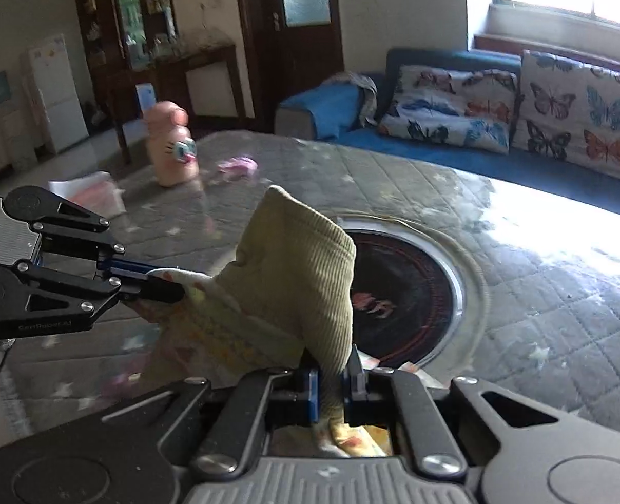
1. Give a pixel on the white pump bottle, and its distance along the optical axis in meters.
This photo doesn't show any white pump bottle.
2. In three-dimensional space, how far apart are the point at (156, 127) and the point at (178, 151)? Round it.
0.06 metres.
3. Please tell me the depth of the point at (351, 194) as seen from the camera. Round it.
0.59 metres.
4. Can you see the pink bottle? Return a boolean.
True
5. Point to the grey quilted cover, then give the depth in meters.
(560, 316), 0.33 metres
